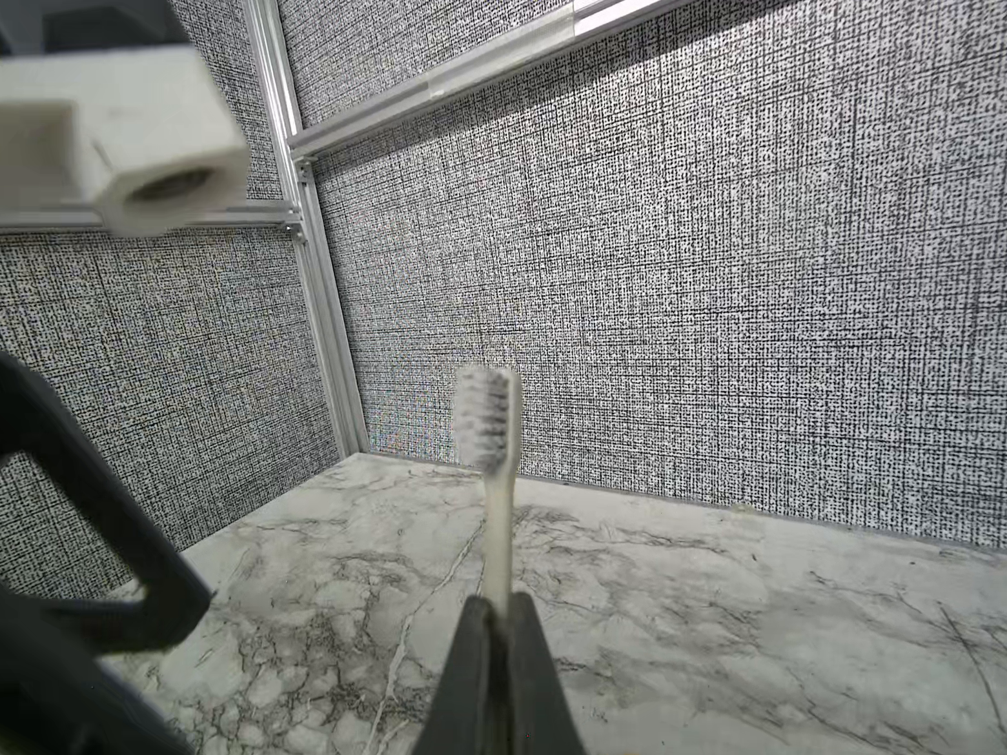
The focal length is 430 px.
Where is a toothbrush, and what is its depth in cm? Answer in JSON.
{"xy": [491, 382], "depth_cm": 8.1}
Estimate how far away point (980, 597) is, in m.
0.310
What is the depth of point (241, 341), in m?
0.637
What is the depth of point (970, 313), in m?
0.336
